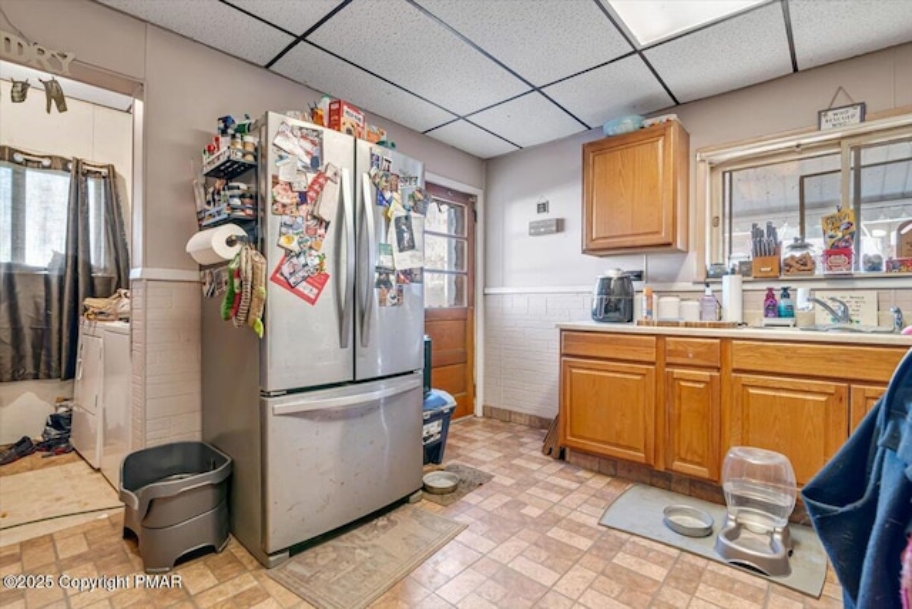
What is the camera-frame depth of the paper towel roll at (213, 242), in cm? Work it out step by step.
Edges: (186, 251), (247, 235)
Actual size across the view ~ 26.8 cm
Apparent size = sqrt((247 - 186)**2 + (251 - 235)**2) = 63 px
Focal length ~ 420 px
Depth = focal length * actual size / apparent size = 420 * 26.8 / 63 = 178.7 cm
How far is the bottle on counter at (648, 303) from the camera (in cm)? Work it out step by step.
Edges: (648, 286), (647, 320)
Actual size across the view ~ 23.5 cm
Apparent size = sqrt((648 - 647)**2 + (320 - 286)**2) = 34 px
Depth = focal length * actual size / apparent size = 420 * 23.5 / 34 = 290.3 cm
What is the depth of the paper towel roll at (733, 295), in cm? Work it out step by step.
Edges: (732, 274), (732, 322)
Actual size across the view ~ 29.6 cm
Apparent size = 322 - 274 = 48 px
Depth = focal length * actual size / apparent size = 420 * 29.6 / 48 = 259.0 cm
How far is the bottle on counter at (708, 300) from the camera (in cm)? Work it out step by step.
Edges: (707, 282), (707, 321)
Actual size across the view ~ 24.6 cm
Apparent size = 321 - 282 = 39 px
Depth = focal length * actual size / apparent size = 420 * 24.6 / 39 = 264.9 cm
